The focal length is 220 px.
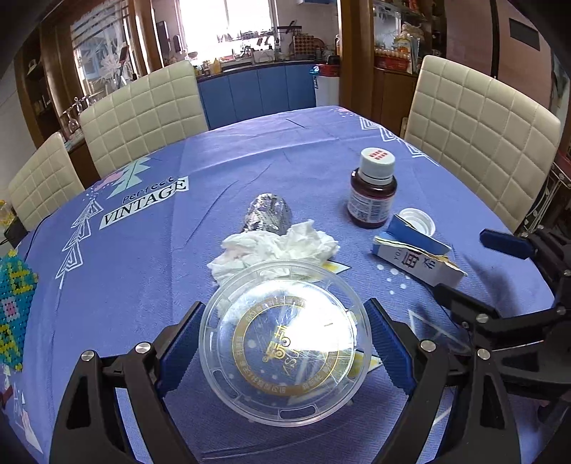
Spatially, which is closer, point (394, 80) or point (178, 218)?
point (178, 218)

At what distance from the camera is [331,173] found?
27.1 centimetres

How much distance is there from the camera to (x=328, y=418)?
0.350 ft

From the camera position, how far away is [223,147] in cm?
35.8

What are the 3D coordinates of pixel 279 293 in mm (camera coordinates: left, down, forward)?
(4, 28, 117)

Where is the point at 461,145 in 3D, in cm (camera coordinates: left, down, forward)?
(-41.9, -23.2, 35.6)

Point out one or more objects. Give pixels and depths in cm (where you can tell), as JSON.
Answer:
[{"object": "desk", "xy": [150, 256], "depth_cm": 20.9}, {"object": "clear plastic lid", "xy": [283, 341]}, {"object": "tissue", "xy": [274, 250], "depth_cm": 15.7}]

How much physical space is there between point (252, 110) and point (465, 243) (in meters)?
3.084

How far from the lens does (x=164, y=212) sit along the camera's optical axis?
0.254 metres

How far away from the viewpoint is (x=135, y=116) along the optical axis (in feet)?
1.495

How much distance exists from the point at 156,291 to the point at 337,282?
16.5 centimetres

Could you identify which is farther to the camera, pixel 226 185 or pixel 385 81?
pixel 385 81

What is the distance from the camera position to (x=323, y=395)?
88mm

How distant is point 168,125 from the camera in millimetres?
516

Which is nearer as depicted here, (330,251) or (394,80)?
(330,251)

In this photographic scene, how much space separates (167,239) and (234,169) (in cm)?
14.3

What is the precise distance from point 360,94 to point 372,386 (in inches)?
78.81

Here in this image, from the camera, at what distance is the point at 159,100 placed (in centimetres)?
45.7
